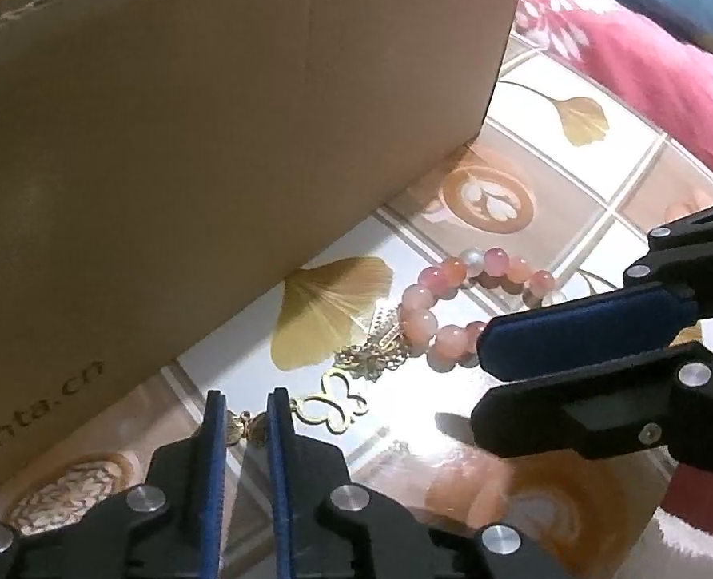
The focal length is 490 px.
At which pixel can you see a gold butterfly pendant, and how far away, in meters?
[334,405], 0.132 meters

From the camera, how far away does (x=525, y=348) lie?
0.120 metres

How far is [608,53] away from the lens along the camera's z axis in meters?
0.311

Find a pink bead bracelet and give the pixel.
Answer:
(464, 305)

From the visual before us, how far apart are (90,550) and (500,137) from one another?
0.760ft

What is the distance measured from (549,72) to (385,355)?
0.226m

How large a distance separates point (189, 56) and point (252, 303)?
89 mm

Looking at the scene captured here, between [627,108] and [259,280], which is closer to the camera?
[259,280]

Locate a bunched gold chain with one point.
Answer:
[376, 349]

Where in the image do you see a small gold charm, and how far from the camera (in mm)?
[242, 429], 124 mm

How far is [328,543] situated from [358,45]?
105 mm

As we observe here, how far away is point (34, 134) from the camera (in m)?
0.056

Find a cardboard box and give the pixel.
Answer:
[85,193]

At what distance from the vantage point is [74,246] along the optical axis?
2.99 inches

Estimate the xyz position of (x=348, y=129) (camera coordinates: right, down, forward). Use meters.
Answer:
(-0.001, -0.043, 0.129)

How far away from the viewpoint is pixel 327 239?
0.535 ft

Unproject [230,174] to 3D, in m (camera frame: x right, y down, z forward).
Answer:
(-0.026, -0.025, 0.100)

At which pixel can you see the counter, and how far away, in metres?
(548,225), 0.192 metres

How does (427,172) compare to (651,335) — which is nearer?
(651,335)

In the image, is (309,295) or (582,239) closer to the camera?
(309,295)

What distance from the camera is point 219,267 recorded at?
0.120 m

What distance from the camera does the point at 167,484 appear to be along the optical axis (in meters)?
0.080

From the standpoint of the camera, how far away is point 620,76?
30.6 cm
